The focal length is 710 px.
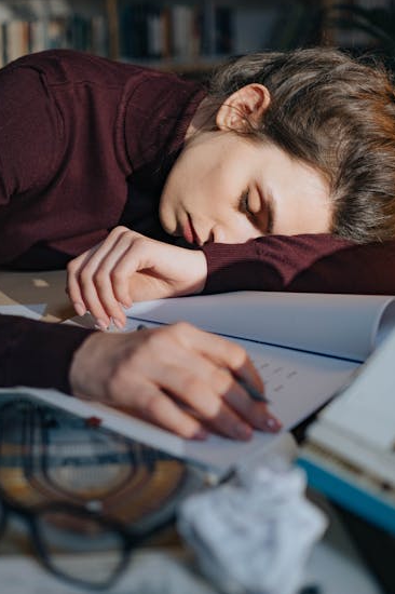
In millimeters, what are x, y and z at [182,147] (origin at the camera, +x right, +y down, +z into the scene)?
(-21, -214, 1021)

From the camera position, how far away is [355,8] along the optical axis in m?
2.01

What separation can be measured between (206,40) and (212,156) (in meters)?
2.58

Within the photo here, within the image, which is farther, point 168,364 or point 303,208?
point 303,208

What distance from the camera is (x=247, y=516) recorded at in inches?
15.2

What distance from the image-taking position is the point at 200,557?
384 mm

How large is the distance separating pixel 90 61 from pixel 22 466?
80 cm

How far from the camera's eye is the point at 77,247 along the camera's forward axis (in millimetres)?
1073

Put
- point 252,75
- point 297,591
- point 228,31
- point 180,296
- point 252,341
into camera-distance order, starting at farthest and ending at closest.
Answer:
point 228,31 → point 252,75 → point 180,296 → point 252,341 → point 297,591

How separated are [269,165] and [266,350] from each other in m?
0.30

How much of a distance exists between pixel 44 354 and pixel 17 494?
177 mm

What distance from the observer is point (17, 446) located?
1.62 feet

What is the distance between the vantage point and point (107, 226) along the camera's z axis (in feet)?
3.64

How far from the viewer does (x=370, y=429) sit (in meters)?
0.43

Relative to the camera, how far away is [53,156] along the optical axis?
1.01 meters

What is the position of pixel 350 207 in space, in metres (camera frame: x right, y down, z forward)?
(0.20, -0.11, 0.92)

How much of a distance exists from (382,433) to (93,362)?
0.80 ft

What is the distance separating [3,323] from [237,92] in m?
0.53

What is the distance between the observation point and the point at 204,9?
326cm

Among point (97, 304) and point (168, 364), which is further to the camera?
point (97, 304)

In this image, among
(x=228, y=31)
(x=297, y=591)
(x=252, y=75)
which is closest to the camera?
(x=297, y=591)

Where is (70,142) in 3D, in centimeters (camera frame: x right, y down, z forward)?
(-18, -22, 103)

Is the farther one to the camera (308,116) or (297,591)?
(308,116)
